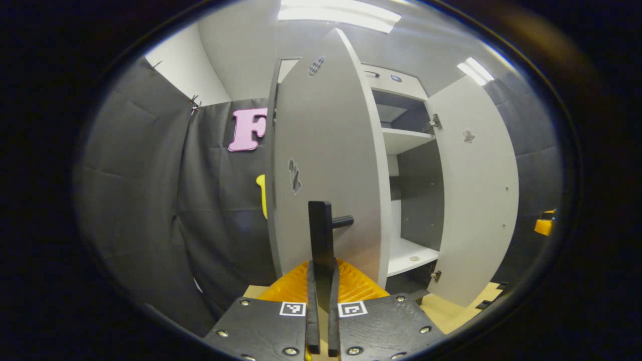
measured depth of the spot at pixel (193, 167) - 0.703 m
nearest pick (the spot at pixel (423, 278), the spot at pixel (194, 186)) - The spot at pixel (423, 278)
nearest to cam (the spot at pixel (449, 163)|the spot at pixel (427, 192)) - The spot at pixel (449, 163)
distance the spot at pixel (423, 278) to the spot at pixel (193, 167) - 1.294 m
